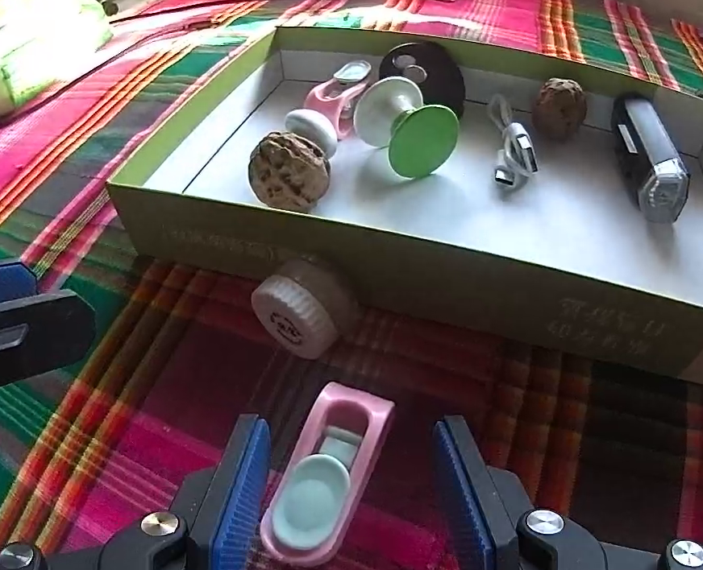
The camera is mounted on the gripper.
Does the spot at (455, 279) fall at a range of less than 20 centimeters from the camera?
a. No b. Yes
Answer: b
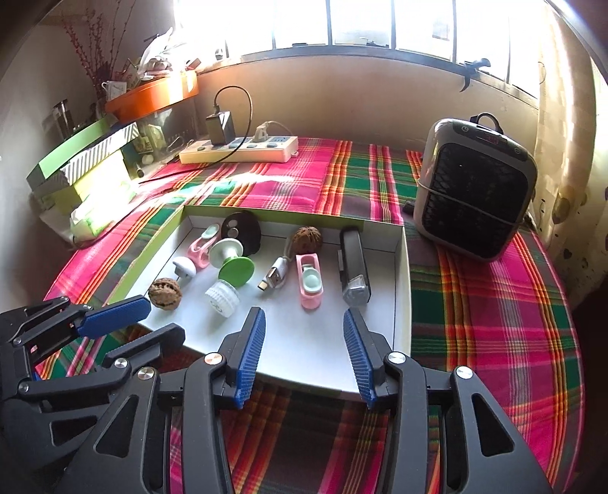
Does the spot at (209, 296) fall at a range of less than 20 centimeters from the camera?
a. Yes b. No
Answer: a
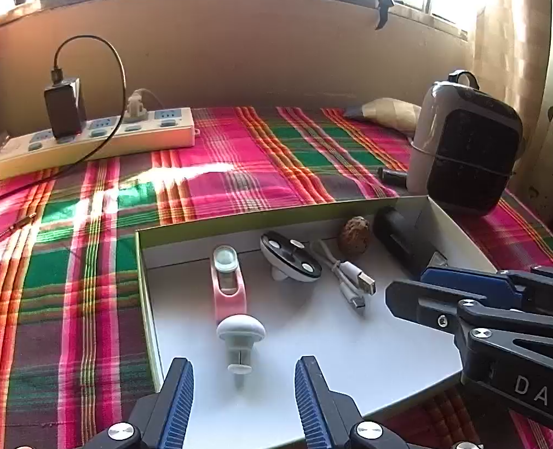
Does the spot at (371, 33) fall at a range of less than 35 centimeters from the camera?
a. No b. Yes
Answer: a
